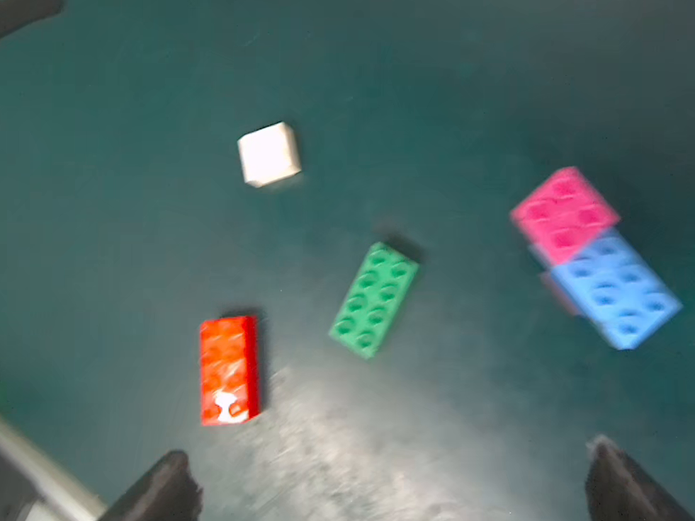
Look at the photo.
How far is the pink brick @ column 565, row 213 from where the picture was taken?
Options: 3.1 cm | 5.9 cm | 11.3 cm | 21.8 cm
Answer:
21.8 cm
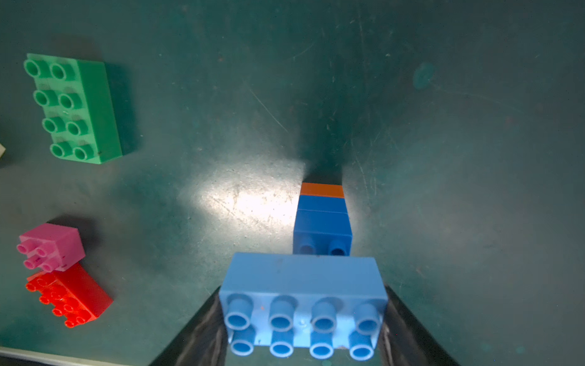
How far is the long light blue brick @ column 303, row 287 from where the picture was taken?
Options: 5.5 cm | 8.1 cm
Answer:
8.1 cm
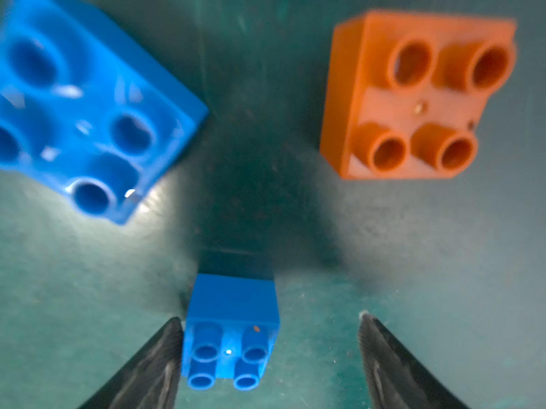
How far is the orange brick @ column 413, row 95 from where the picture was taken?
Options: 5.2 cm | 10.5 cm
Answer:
5.2 cm
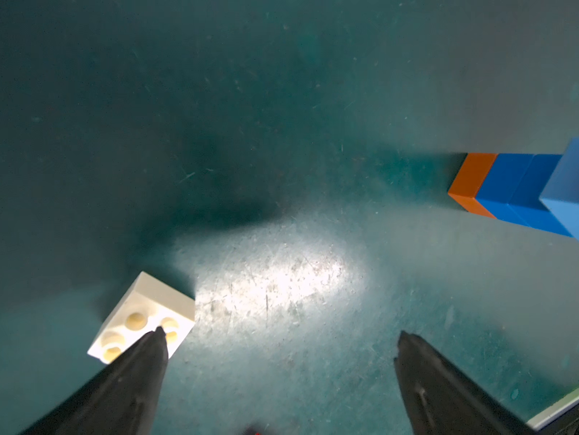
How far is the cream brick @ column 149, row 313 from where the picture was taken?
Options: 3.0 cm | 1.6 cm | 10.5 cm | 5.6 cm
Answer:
10.5 cm
